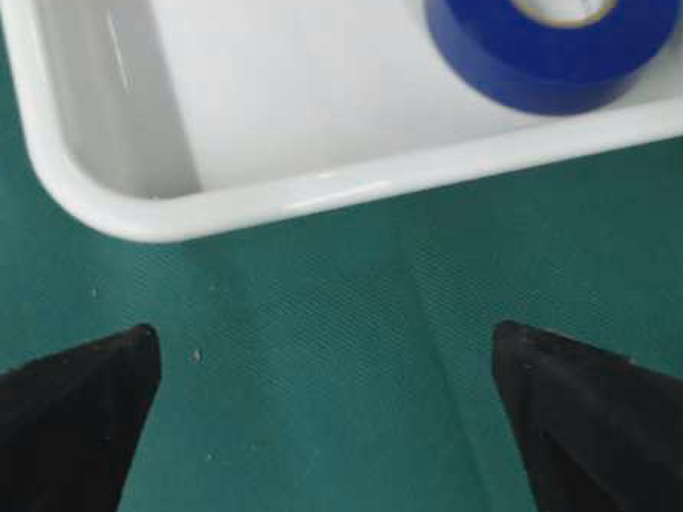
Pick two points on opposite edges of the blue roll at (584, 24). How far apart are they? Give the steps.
Actual span ~ 7.3 cm
Edge pixels: (428, 24), (676, 24)
Span in pixels = 676 - 428 = 248 px
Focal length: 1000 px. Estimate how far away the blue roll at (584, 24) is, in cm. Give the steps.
Distance = focal length * actual span / span in pixels = 1000 * 7.3 / 248 = 29.4 cm
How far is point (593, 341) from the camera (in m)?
0.28
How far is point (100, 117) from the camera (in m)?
0.28
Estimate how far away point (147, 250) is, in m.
0.28
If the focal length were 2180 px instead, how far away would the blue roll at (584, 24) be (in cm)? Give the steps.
Distance = focal length * actual span / span in pixels = 2180 * 7.3 / 248 = 64.2 cm
